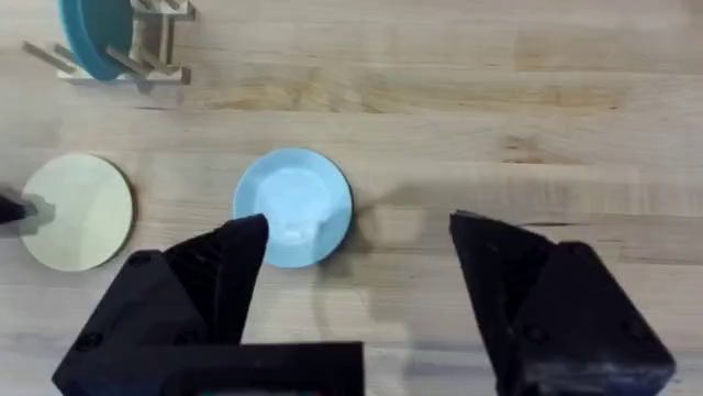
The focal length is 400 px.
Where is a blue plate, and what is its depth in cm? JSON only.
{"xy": [293, 207], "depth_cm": 38.6}
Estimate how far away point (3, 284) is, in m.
0.399
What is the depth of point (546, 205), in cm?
38.1
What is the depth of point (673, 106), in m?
0.384
